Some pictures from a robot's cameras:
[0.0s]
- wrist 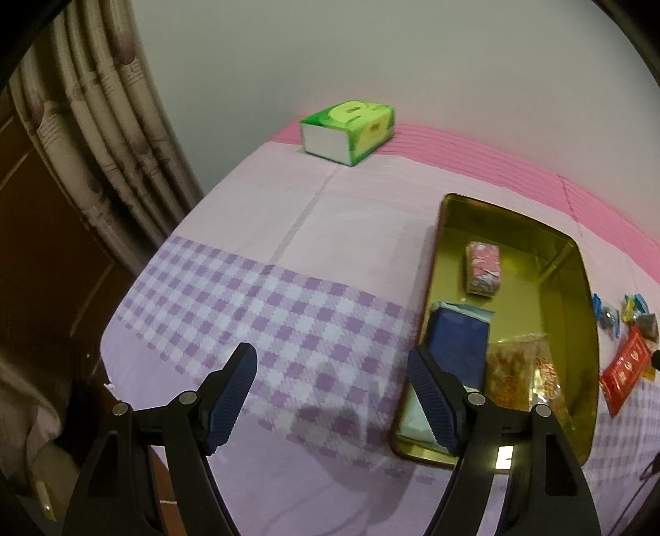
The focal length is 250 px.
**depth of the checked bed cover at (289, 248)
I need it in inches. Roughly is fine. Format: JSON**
{"answer_in": 10}

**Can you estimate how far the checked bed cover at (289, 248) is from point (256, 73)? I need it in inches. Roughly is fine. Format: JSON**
{"answer_in": 19}

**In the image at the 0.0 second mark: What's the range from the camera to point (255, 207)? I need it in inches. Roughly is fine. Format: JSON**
{"answer_in": 12}

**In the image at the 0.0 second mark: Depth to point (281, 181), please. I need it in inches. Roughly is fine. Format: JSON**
{"answer_in": 13}

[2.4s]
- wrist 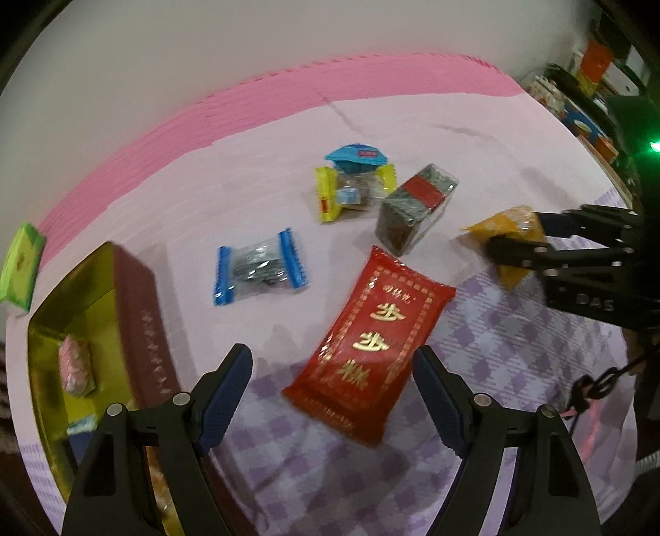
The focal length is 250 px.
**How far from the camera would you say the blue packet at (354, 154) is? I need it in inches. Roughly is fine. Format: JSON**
{"answer_in": 7}

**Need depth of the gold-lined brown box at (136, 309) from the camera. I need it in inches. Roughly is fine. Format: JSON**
{"answer_in": 5}

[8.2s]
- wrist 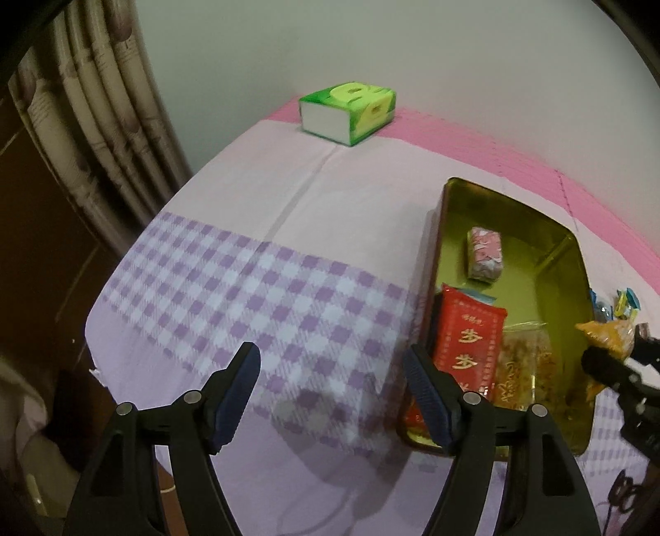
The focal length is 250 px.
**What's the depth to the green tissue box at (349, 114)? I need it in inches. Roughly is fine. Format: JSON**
{"answer_in": 11}

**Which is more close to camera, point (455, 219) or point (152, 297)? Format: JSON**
{"answer": "point (152, 297)"}

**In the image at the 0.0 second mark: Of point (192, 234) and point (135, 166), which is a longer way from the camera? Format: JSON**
{"answer": "point (135, 166)"}

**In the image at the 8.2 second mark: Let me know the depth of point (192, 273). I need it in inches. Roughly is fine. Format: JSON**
{"answer_in": 9}

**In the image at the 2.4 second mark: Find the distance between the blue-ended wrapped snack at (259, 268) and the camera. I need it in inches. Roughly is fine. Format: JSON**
{"answer_in": 6}

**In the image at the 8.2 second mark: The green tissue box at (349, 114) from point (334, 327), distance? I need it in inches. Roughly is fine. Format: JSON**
{"answer_in": 11}

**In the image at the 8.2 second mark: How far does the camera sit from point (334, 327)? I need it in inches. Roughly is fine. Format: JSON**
{"answer_in": 7}

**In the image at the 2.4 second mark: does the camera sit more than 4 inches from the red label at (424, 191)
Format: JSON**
{"answer": true}

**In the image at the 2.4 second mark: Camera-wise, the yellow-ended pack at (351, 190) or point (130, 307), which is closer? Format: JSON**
{"answer": "point (130, 307)"}

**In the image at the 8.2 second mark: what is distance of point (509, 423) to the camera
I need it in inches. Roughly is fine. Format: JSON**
{"answer_in": 2}

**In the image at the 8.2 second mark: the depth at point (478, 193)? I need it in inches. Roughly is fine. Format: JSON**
{"answer_in": 9}

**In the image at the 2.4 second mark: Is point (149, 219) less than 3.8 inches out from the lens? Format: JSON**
{"answer": false}

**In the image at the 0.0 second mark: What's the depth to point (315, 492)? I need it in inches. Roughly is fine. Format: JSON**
{"answer_in": 5}

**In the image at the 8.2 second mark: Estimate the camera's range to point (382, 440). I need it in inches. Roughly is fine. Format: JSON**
{"answer_in": 6}

